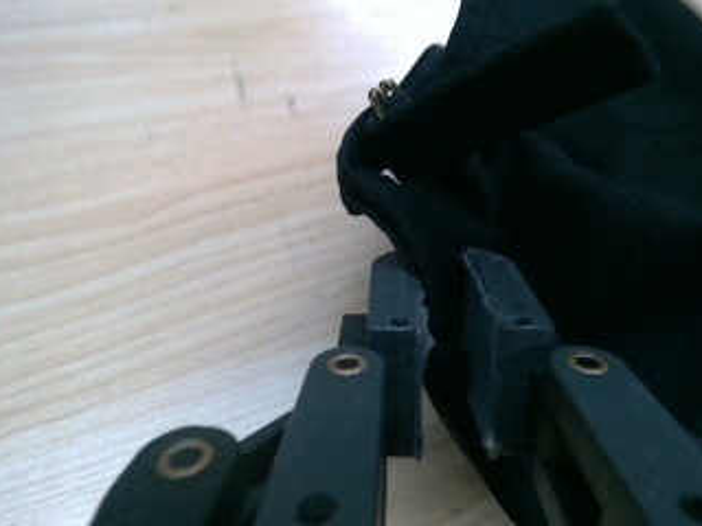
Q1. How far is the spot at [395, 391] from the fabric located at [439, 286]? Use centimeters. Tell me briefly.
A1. Just about 3.2 cm.

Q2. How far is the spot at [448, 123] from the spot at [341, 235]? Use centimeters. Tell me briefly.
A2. Just about 8.4 cm.

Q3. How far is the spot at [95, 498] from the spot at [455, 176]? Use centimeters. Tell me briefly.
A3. Just about 13.5 cm.

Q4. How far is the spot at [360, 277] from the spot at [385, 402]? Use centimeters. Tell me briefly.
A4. Just about 11.2 cm.

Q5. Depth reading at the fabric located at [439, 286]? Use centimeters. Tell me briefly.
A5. About 10.6 cm.

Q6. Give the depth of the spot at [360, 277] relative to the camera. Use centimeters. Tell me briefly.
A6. Approximately 17.6 cm.

